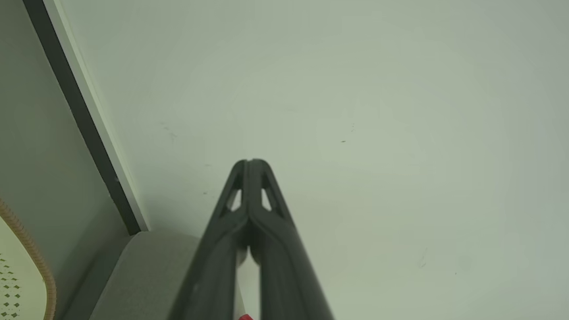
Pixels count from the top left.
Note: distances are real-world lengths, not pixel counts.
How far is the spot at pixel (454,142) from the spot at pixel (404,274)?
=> 26.9 cm
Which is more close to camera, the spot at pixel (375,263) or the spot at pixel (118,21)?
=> the spot at pixel (118,21)
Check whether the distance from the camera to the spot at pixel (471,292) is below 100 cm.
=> yes
